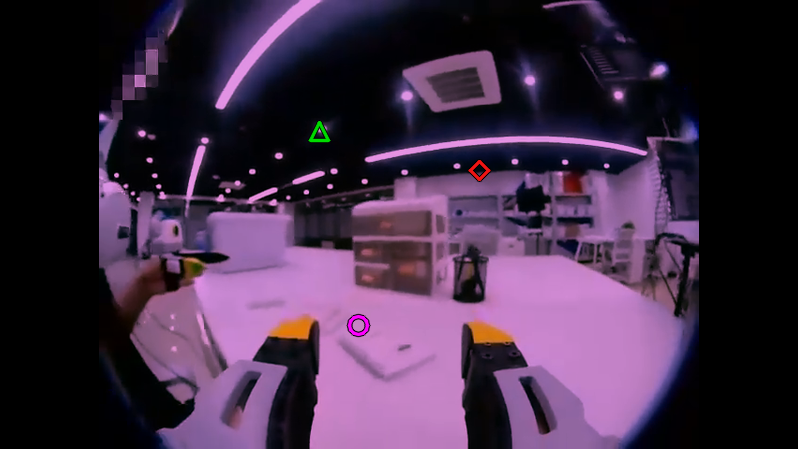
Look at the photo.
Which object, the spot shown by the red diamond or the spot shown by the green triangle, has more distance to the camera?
It's the spot shown by the red diamond.

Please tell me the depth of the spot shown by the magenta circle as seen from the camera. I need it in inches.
Depth: 12.4 inches.

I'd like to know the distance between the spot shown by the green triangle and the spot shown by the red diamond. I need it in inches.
~162.2 inches

